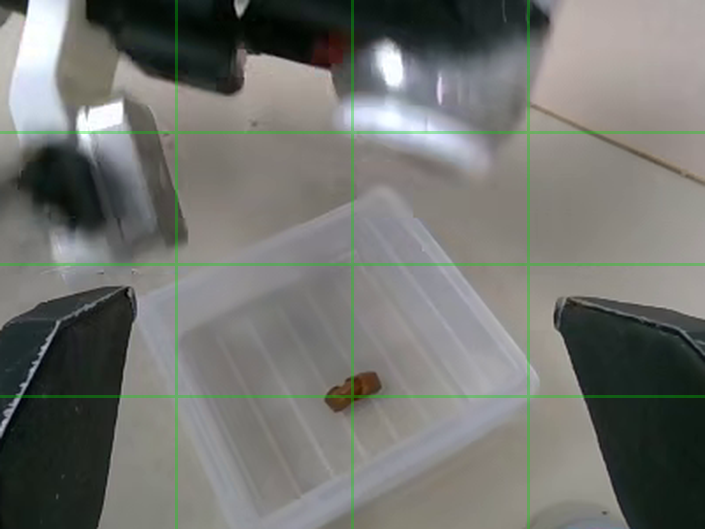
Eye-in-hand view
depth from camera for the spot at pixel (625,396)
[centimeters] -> 9.1
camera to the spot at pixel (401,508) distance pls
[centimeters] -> 22.7
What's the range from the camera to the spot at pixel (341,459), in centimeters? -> 23.7
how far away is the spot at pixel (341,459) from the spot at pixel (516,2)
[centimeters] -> 15.4
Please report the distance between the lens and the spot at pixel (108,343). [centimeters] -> 9.0
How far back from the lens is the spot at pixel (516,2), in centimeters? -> 15.4
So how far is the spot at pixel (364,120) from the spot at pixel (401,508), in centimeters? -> 13.0
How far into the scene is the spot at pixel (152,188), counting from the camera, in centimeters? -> 15.4
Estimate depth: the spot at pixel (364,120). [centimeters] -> 16.4
